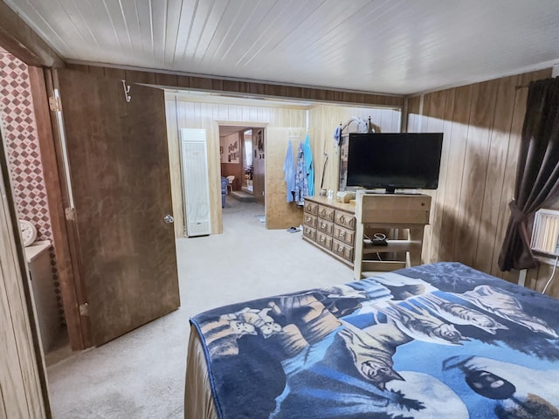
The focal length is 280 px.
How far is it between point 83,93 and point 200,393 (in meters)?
2.04

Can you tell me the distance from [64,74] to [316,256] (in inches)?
135

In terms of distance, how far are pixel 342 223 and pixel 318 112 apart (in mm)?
2529

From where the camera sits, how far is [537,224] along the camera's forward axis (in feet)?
7.82

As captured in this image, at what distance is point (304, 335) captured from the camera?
1.21m

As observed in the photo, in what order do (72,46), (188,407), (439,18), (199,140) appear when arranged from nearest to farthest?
(188,407), (439,18), (72,46), (199,140)

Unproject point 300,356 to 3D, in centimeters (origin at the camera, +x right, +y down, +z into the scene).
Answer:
(8, 57, 108)

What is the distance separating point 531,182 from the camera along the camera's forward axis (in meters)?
2.34

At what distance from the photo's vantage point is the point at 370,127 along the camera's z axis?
406cm

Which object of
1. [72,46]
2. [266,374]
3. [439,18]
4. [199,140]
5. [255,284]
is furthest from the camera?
[199,140]

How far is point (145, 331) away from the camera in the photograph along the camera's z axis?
7.80 ft

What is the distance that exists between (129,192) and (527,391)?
2.52 meters

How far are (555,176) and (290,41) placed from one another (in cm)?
230

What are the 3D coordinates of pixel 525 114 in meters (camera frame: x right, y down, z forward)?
(2.11, -0.81, 2.38)

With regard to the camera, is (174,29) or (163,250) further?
(163,250)

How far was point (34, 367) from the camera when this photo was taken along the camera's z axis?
118cm

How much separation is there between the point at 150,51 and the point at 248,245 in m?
3.08

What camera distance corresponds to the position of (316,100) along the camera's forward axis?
10.7 feet

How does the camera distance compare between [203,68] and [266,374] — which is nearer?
[266,374]

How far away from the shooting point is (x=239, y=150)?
35.3 ft

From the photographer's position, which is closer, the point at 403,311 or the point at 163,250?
the point at 403,311

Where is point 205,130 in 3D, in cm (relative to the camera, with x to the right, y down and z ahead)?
(-133, -142, 499)

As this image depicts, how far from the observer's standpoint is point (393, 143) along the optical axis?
311 centimetres
